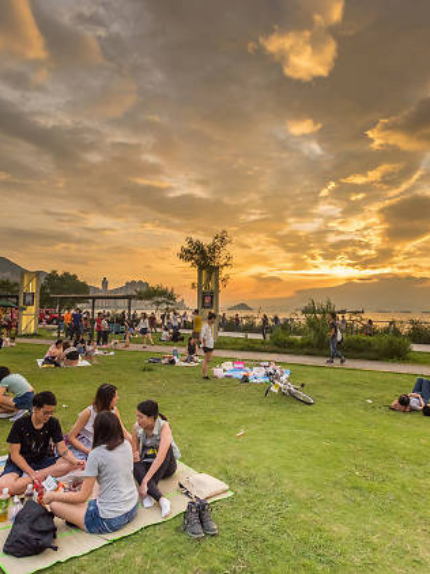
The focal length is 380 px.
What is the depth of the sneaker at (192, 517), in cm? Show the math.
Opposite edges: (190, 501), (197, 538)
Real span parallel to the image plane ≈ 39.2 cm
Apparent span = √((197 - 190)² + (538 - 501)²) = 38 px
Distance from the camera = focal length × real span / apparent span = 380 × 39.2 / 38 = 392.0 cm
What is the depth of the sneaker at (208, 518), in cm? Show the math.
Opposite edges: (200, 500), (212, 536)
Real span parallel to the image plane ≈ 39.7 cm
Apparent span = √((212 - 200)² + (536 - 500)²) = 38 px
Distance from the camera = focal length × real span / apparent span = 380 × 39.7 / 38 = 397.0 cm
